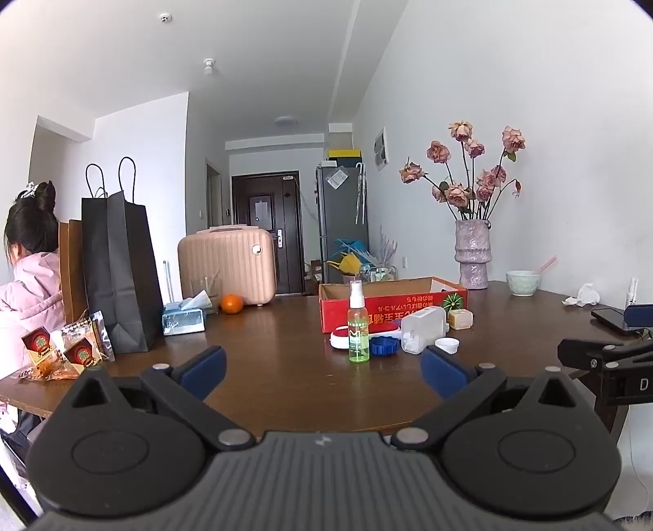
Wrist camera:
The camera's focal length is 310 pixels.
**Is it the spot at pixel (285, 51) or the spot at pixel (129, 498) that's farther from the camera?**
The spot at pixel (285, 51)

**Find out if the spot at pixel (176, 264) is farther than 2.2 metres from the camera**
Yes

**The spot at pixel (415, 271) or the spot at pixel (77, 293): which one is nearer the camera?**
The spot at pixel (77, 293)

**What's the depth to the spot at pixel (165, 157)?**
Roughly 2.79 metres

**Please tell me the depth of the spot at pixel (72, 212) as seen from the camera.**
Roughly 2.71 metres

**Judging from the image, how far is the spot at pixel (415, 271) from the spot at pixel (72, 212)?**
Roughly 3.83 metres

